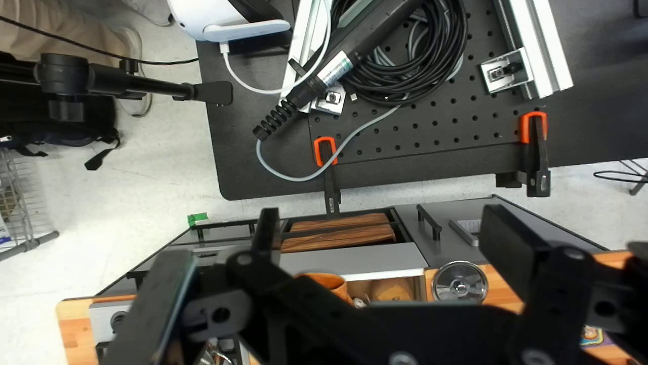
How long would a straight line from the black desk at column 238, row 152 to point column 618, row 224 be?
1.242 m
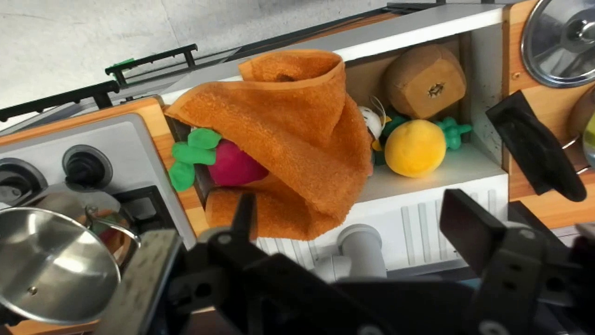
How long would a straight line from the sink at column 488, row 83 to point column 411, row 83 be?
0.073 m
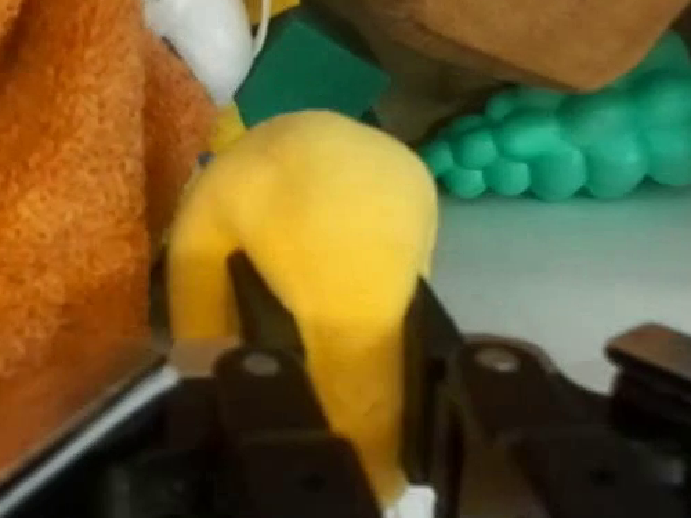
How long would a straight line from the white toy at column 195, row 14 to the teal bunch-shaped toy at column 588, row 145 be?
0.096 m
